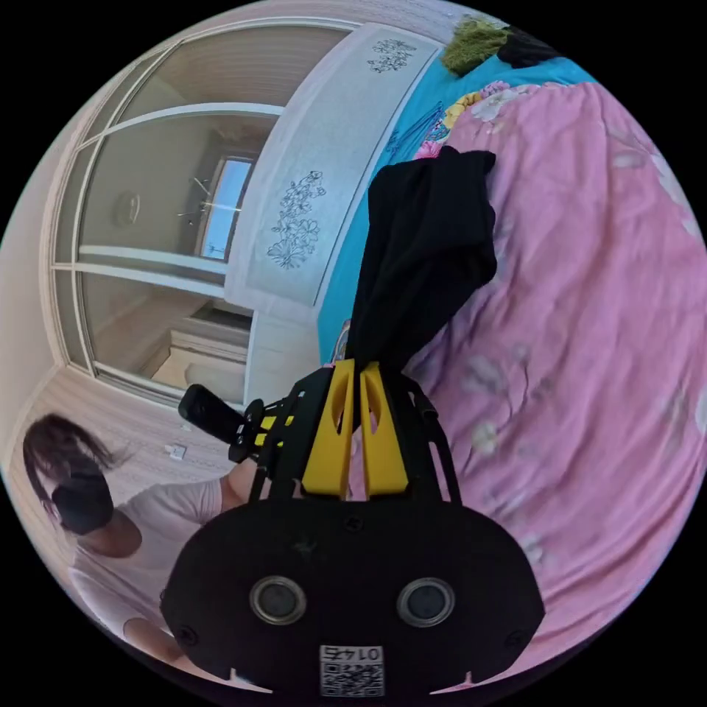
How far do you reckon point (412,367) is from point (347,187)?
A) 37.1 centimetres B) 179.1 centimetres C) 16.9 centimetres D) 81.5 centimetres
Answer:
D
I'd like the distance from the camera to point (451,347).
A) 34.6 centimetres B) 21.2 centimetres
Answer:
B
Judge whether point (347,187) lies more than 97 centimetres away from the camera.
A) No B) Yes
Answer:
A
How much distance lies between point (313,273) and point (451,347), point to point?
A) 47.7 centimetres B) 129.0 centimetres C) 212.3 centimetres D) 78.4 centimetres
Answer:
D
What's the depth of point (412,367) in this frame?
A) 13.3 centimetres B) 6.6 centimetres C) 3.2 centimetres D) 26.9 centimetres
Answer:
D
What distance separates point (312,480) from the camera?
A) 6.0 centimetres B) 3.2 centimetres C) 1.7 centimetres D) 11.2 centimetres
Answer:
A
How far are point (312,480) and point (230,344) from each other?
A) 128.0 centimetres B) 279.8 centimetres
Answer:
B
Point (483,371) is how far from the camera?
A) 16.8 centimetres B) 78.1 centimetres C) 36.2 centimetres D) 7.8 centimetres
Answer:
A
